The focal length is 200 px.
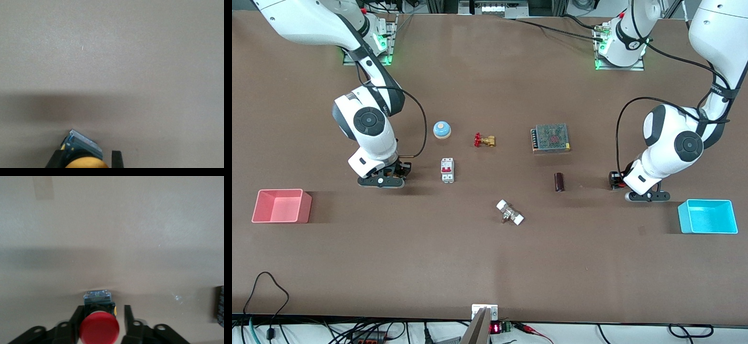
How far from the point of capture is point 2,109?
7.57 inches

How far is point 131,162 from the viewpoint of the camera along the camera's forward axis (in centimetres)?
22.1

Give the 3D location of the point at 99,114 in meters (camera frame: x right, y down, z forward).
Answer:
(-0.013, 0.033, 0.212)

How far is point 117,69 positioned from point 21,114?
108 millimetres

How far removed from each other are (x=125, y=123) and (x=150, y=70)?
64 mm

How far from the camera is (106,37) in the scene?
0.21 m

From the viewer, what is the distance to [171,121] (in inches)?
9.02

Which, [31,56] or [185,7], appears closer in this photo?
[31,56]

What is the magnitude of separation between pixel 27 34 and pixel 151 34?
0.419 ft

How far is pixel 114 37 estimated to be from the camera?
213 millimetres

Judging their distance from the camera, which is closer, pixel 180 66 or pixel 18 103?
pixel 18 103

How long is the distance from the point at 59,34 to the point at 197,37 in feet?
0.50

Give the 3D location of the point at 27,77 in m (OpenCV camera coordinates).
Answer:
(-0.084, -0.006, 0.196)

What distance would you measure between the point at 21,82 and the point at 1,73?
0.069 feet

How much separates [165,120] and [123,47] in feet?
0.31

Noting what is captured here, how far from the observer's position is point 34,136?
199mm

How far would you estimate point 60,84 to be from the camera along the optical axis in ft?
0.67

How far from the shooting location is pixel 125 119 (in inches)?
8.59

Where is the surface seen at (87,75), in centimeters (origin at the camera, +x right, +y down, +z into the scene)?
(-2.6, -0.9, 20.8)

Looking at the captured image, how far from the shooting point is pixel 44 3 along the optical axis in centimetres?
19.7

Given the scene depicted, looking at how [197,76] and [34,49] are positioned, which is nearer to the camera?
[34,49]
